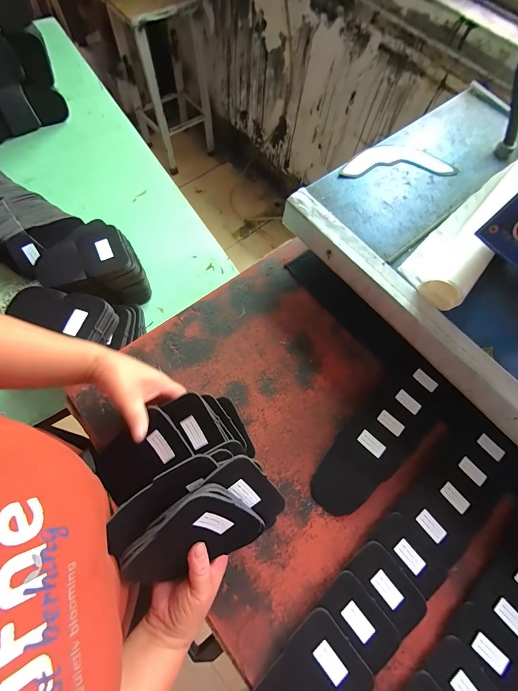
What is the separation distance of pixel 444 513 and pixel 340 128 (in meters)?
1.43

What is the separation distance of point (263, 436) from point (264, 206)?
1.49 metres

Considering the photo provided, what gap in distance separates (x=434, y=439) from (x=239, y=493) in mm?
323

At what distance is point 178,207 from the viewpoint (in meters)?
0.69

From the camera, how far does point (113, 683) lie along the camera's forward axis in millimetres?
221

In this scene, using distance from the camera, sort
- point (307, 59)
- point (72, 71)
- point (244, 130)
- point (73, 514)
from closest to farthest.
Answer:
point (73, 514), point (72, 71), point (307, 59), point (244, 130)

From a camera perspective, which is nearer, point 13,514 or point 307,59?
point 13,514

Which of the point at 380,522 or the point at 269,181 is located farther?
the point at 269,181

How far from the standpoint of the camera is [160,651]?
0.30 metres

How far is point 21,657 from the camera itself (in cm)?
17.2

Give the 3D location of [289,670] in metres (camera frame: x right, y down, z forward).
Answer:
(0.037, 0.385, 0.354)

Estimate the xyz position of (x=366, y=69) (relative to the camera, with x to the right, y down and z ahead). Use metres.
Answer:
(0.363, -0.932, 1.007)

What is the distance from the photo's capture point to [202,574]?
0.31 metres

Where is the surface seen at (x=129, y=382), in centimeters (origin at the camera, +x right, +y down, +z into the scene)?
(-15.9, 4.5, 36.6)

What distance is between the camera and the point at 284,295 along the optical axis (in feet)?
1.78

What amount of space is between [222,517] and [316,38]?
4.941 feet

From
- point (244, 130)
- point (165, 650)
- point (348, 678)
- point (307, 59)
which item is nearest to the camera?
point (165, 650)

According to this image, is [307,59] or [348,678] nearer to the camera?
[348,678]

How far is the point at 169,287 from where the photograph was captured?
634mm

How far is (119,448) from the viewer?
42.2cm

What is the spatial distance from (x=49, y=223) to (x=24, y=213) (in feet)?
0.16

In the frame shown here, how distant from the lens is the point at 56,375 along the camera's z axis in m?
0.35

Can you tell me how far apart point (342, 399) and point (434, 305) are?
0.621 feet
